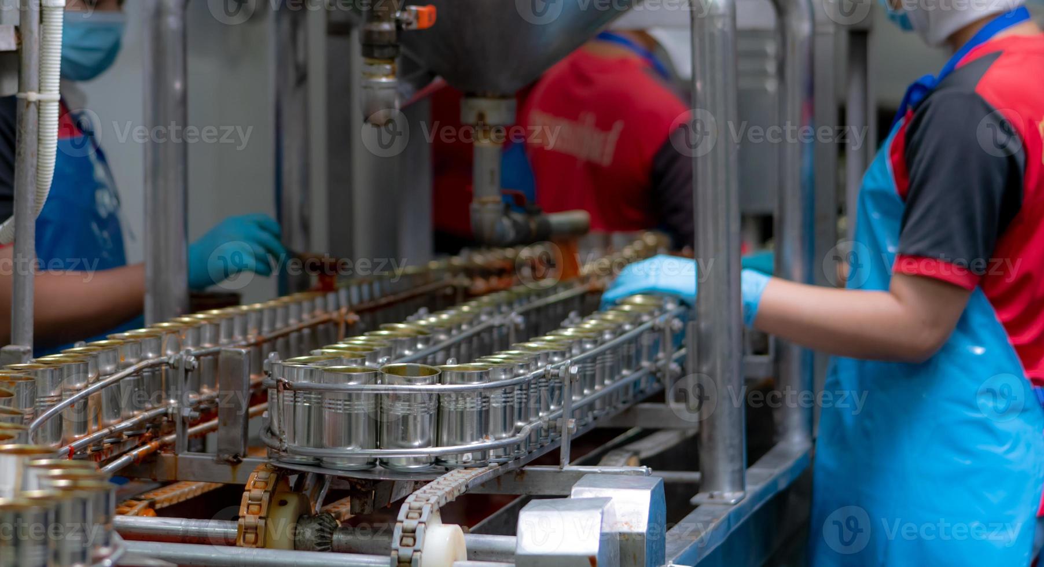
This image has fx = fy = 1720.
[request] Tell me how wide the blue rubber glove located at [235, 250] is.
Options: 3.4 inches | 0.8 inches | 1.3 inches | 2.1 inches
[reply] 3.4 inches
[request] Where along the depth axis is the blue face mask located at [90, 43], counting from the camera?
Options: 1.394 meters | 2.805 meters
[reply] 2.805 meters
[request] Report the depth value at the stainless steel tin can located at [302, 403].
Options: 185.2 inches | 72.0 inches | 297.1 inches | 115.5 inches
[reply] 72.0 inches
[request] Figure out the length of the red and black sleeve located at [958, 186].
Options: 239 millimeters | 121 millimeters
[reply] 239 millimeters
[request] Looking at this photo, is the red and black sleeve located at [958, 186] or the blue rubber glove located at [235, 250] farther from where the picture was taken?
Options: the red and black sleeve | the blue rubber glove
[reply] the blue rubber glove
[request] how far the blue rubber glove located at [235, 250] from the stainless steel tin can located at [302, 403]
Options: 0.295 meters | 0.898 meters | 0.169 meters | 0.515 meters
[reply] 0.898 meters
